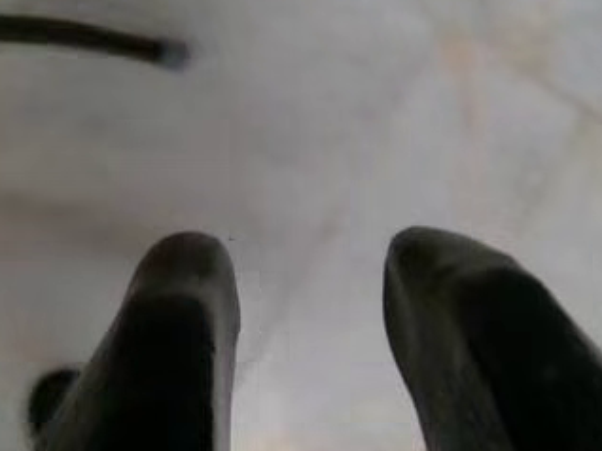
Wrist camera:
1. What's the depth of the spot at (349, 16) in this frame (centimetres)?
~70.7 centimetres
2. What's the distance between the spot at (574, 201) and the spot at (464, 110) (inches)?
~5.1 inches
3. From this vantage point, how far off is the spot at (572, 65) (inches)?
~29.1 inches
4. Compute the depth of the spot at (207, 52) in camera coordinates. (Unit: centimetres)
~69.0 centimetres
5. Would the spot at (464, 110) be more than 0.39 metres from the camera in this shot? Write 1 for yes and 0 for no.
1
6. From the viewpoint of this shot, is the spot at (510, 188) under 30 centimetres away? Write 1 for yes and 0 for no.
0
